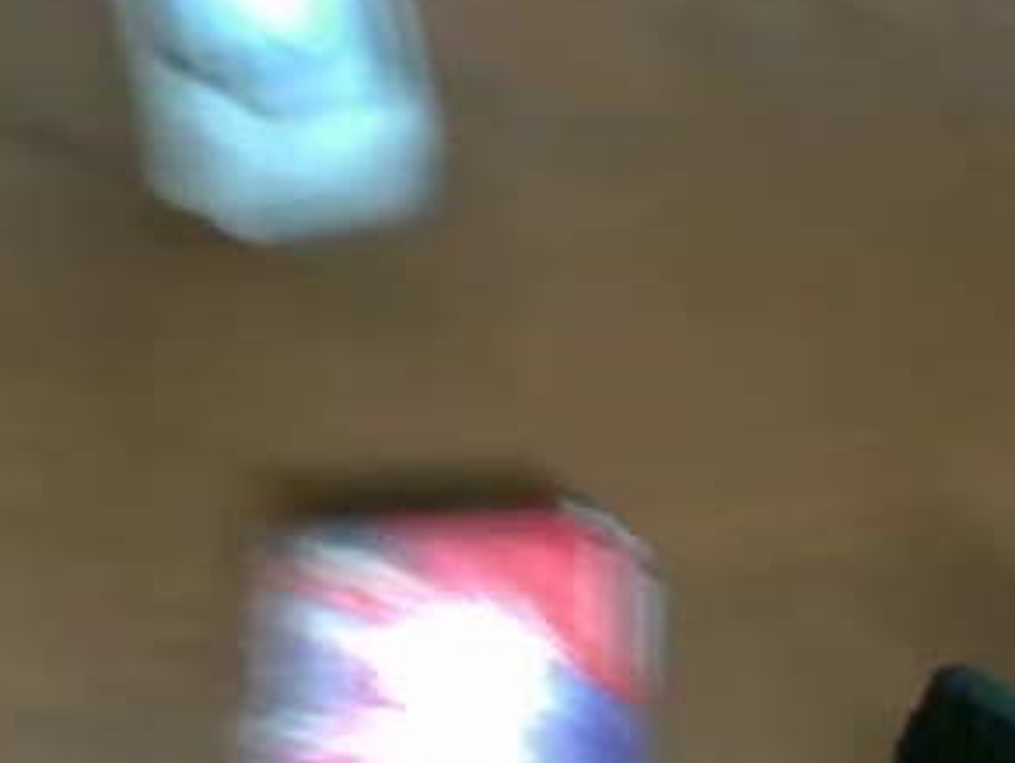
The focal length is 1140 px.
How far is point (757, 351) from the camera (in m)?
0.503
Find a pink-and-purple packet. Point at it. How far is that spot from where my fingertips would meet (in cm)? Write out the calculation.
Where the fingertips would meet: at (345, 731), depth ≈ 9.5 cm
Pink-and-purple packet: at (463, 621), depth ≈ 37.5 cm
Ahead = object depth - fingertip depth = 37.5 - 9.5 = 28.0 cm
Right of the fingertips ≈ 3.6 cm
Down from the fingertips ≈ 6.3 cm
Distance = √(ahead² + right² + down²) = √(28.0² + 3.6² + 6.3²) = 28.9 cm
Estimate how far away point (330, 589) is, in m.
0.375
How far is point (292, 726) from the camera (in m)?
0.359
